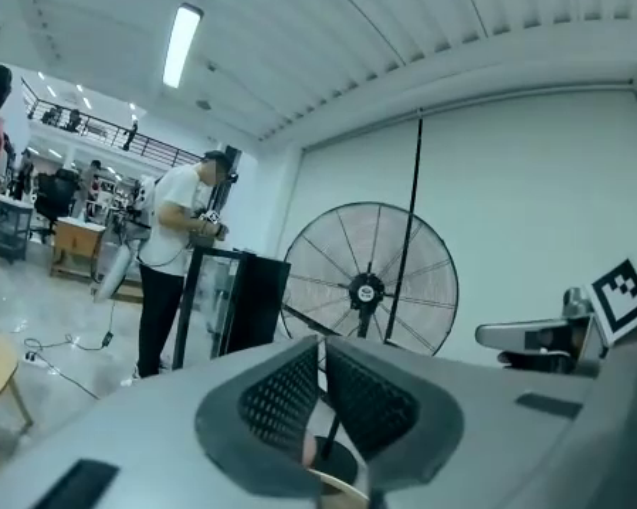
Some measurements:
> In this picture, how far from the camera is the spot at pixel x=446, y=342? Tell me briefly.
I'd estimate 1.32 meters.
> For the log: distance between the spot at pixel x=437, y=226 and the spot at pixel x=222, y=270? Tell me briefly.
~1.53 meters
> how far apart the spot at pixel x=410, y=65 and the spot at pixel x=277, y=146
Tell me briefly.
Roughly 2.41 meters in a straight line.
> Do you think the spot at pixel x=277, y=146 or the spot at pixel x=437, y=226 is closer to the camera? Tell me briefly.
The spot at pixel x=437, y=226, it seems.
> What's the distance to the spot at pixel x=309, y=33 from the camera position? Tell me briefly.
Roughly 1.28 meters from the viewpoint.
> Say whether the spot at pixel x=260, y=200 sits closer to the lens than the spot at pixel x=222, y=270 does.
no
